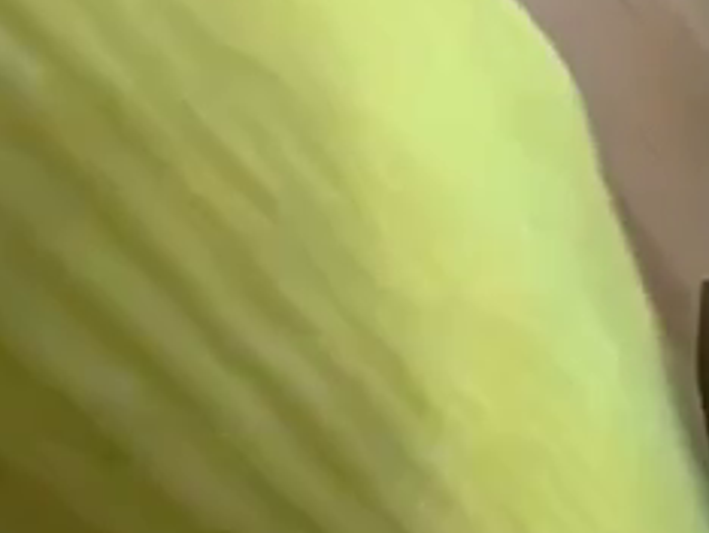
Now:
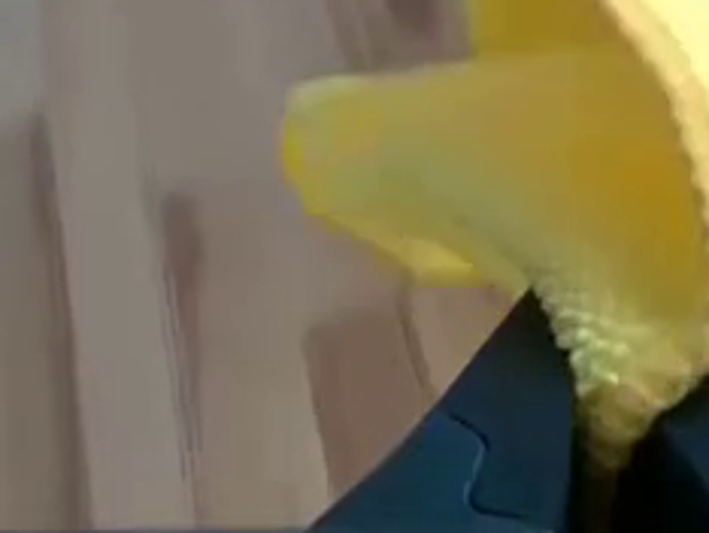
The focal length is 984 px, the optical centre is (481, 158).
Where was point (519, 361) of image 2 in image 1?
on the gripper
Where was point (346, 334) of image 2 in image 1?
out of view
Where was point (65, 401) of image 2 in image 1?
out of view
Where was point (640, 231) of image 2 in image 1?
moved
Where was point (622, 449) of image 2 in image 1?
on the gripper
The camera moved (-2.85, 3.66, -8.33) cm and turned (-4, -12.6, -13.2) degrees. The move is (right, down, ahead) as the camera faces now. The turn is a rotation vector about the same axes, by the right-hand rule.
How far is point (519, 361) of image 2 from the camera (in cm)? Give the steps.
Same point in image 1: it moves with the camera, so can't triangulate
Depth by eye ~ 8.3 cm
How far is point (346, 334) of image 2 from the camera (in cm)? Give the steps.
Same point in image 1: out of view, so can't triangulate
Depth by eye ~ 31.6 cm
